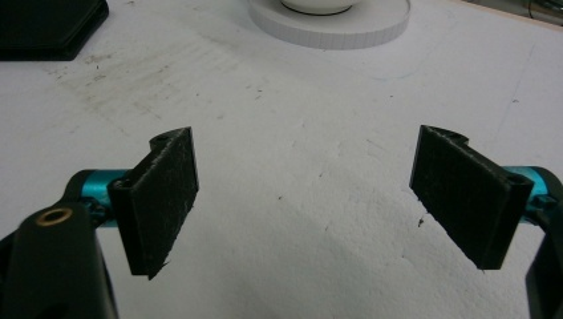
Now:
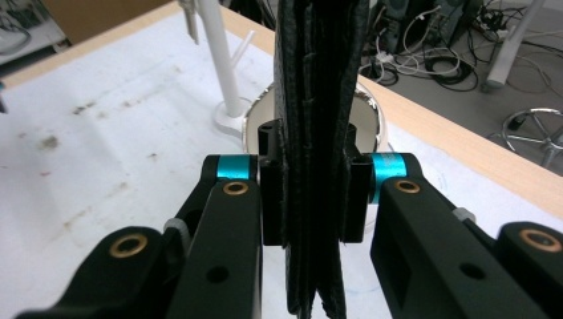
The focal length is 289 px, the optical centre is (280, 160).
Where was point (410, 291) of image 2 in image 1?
on the gripper
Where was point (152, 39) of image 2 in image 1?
out of view
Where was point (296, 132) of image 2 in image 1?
moved
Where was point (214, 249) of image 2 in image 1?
on the gripper
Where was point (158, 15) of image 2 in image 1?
out of view
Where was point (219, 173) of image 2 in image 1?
moved
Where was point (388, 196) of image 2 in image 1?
on the gripper
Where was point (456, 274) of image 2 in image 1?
on the gripper
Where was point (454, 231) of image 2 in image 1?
on the gripper
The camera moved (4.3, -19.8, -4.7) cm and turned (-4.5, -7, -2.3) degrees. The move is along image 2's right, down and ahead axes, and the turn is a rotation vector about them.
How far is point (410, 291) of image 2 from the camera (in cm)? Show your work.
Match in image 1: it moves with the camera, so can't triangulate
Depth ≈ 6.3 cm
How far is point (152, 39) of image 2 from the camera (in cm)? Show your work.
Match in image 1: out of view, so can't triangulate
Depth ≈ 52.9 cm
